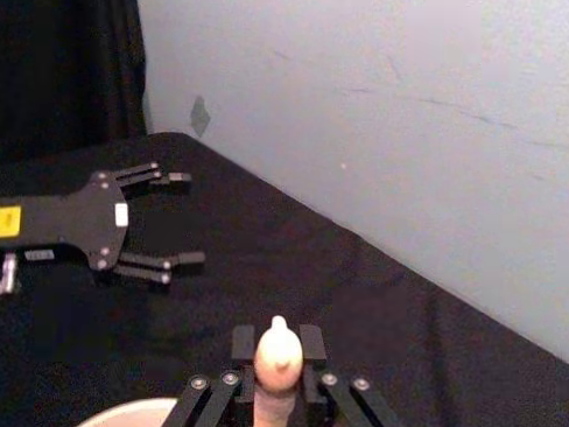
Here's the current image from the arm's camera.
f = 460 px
<question>I'd like the distance from the camera to point (538, 251).</question>
<answer>It's roughly 39.0 cm from the lens.</answer>
<question>Tell me the distance between the camera and point (546, 162).</question>
<answer>Close to 36.2 cm.</answer>
<question>Estimate depth: point (381, 354).</question>
<answer>Roughly 39.1 cm from the viewpoint.</answer>
<question>Say whether point (5, 397) sits closer to the lens than point (57, 317) does.</question>
<answer>yes</answer>
<question>How far from point (355, 39) is point (5, 397)?</question>
<answer>~44.3 cm</answer>
<question>How much distance separates the camera from point (355, 39)?</question>
<answer>Somewhere near 46.5 cm.</answer>
